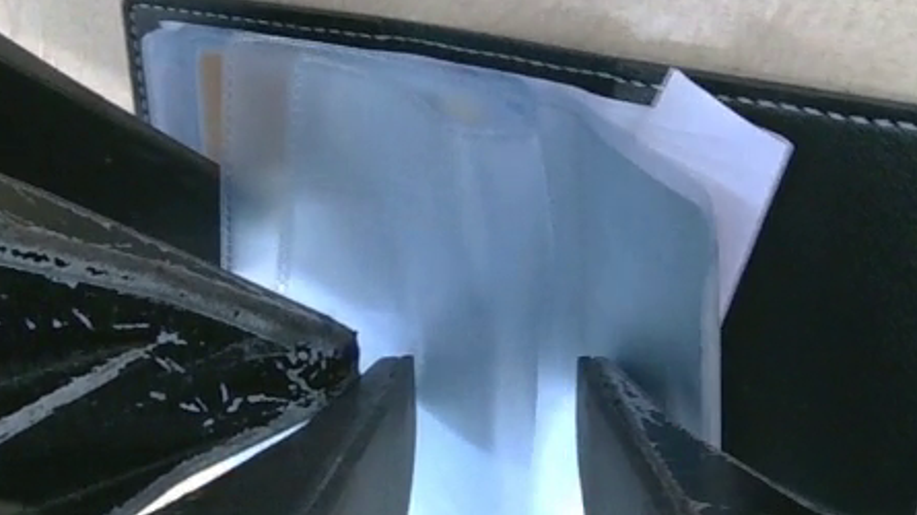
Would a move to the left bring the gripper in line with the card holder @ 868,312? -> no
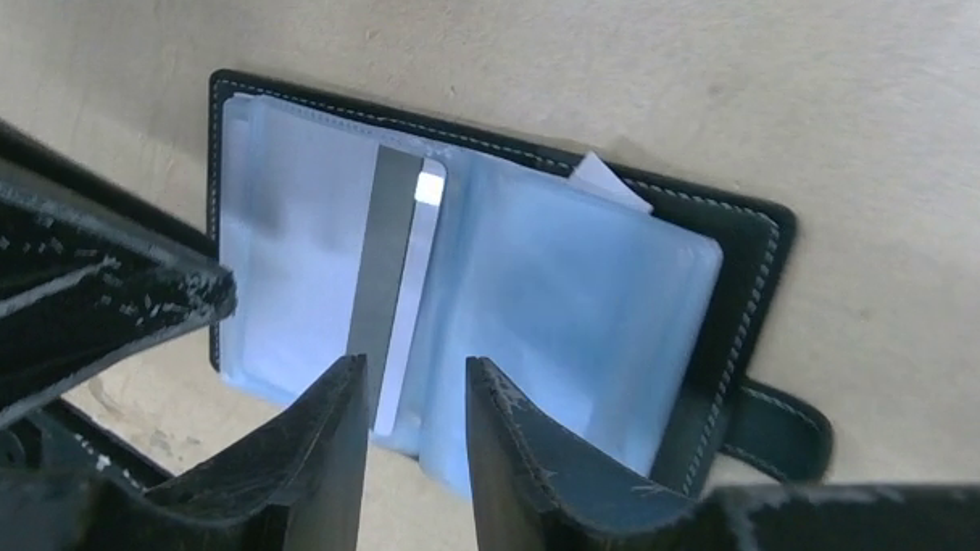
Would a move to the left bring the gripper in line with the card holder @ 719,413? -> no
